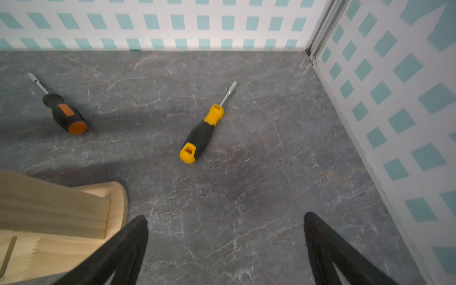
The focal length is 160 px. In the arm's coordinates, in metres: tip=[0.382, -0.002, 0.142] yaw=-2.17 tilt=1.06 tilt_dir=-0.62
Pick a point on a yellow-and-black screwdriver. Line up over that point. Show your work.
Yellow-and-black screwdriver: at (197, 141)
Where the gripper would land: (220, 242)
Gap right in the picture ≈ -0.039 m
Gap up in the picture ≈ 0.122 m
Picture right, in the arm's axes = (cos(yaw), sin(yaw)) = (cos(-2.17), sin(-2.17)) = (-0.564, -0.826)
Picture up, in the arm's axes = (-sin(yaw), cos(yaw)) = (0.826, -0.564)
Move = gap right × picture right + gap up × picture up = -0.039 × (-0.564, -0.826) + 0.122 × (0.826, -0.564) = (0.123, -0.037) m
Target = tip + move = (0.382, -0.002) + (0.123, -0.037) = (0.505, -0.039) m
Distance to move = √(0.123² + (-0.037)²) = 0.128 m
Already lined up (within 0.02 m)? 0.128 ≥ 0.02, so no
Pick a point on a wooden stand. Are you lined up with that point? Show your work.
Wooden stand: at (62, 221)
Where the gripper would land: (220, 242)
Gap right in the picture ≈ -0.142 m
Gap up in the picture ≈ 0.010 m
Picture right, in the arm's axes = (cos(yaw), sin(yaw)) = (cos(-2.17), sin(-2.17)) = (-0.564, -0.826)
Picture up, in the arm's axes = (-sin(yaw), cos(yaw)) = (0.826, -0.564)
Move = gap right × picture right + gap up × picture up = -0.142 × (-0.564, -0.826) + 0.010 × (0.826, -0.564) = (0.088, 0.112) m
Target = tip + move = (0.382, -0.002) + (0.088, 0.112) = (0.470, 0.110) m
Distance to move = √(0.088² + 0.112²) = 0.142 m
Lined up (within 0.02 m)? 0.142 ≥ 0.02, so no
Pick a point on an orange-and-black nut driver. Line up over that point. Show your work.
Orange-and-black nut driver: at (67, 116)
Where the gripper would land: (220, 242)
Gap right in the picture ≈ -0.247 m
Gap up in the picture ≈ 0.154 m
Picture right, in the arm's axes = (cos(yaw), sin(yaw)) = (cos(-2.17), sin(-2.17)) = (-0.564, -0.826)
Picture up, in the arm's axes = (-sin(yaw), cos(yaw)) = (0.826, -0.564)
Move = gap right × picture right + gap up × picture up = -0.247 × (-0.564, -0.826) + 0.154 × (0.826, -0.564) = (0.267, 0.117) m
Target = tip + move = (0.382, -0.002) + (0.267, 0.117) = (0.649, 0.115) m
Distance to move = √(0.267² + 0.117²) = 0.292 m
Already lined up (within 0.02 m)? 0.292 ≥ 0.02, so no
